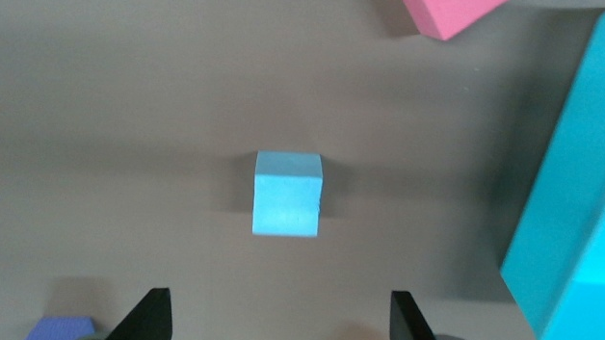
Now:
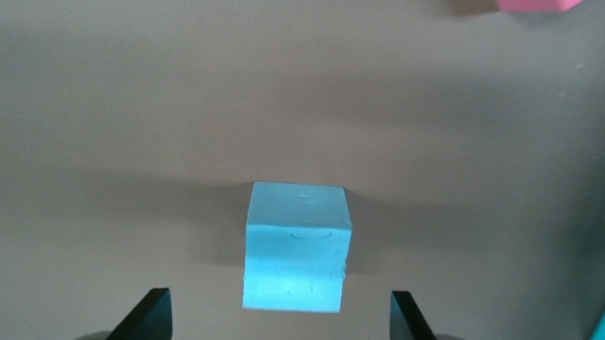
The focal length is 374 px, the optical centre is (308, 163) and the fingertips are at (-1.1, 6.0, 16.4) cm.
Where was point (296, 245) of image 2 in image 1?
[287, 190]
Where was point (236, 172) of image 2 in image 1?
[245, 145]
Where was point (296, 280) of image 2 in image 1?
[287, 214]
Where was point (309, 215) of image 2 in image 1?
[295, 170]
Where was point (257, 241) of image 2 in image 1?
[261, 187]
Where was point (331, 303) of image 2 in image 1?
[311, 230]
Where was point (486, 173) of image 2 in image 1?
[419, 143]
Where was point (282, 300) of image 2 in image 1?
[279, 227]
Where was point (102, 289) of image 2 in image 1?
[146, 231]
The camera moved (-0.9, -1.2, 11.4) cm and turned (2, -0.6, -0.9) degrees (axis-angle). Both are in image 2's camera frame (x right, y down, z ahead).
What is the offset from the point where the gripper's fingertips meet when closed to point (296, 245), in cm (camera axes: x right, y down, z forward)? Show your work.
Match in image 1: (287, 190)
Lens distortion: small
Without the rotation = (287, 190) rotated by (-2, 0.6, 0.9) degrees = (290, 203)
Shift in y = 203 - 245 = -42 px
Pixels from centre = 203 - 163 = 40 px
Depth = (focal length × move down - pixels from centre × move ahead) / shift = (374 × (-1.2) - 40 × 11.4) / (-42) = (-448.8 - 456) / (-42) = -904.8 / (-42) = 21.5 cm
Right of the camera = (x - centre x) × depth / focal length = (296 - 308) × 21.5 / 374 = -0.7 cm
Down from the camera = (y - centre y) × depth / focal length = (245 - 163) × 21.5 / 374 = 4.7 cm
From the fingertips = (right, down, depth) - fingertips = (-0.7, 4.7, 21.5) - (-1.1, 6.0, 16.4) = (0.4, -1.3, 5.1) cm
Would the fingertips close on that exact spot? no
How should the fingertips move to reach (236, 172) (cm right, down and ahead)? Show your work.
Match in image 1: (245, 145)
Lens distortion: small
Without the rotation = (245, 145) rotated by (-2, 0.6, 0.9) degrees = (249, 157)
Shift in y = 157 - 172 = -15 px
Pixels from centre = 157 - 163 = -6 px
Depth = (focal length × move down - pixels from centre × move ahead) / shift = (374 × (-1.2) - (-6) × 11.4) / (-15) = (-448.8 - (-68.4)) / (-15) = -380.4 / (-15) = 25.4 cm
Right of the camera = (x - centre x) × depth / focal length = (236 - 308) × 25.4 / 374 = -4.9 cm
Down from the camera = (y - centre y) × depth / focal length = (172 - 163) × 25.4 / 374 = 0.6 cm
From the fingertips = (right, down, depth) - fingertips = (-4.9, 0.6, 25.4) - (-1.1, 6.0, 16.4) = (-3.8, -5.4, 9.0) cm
Would the fingertips close on that exact spot? no
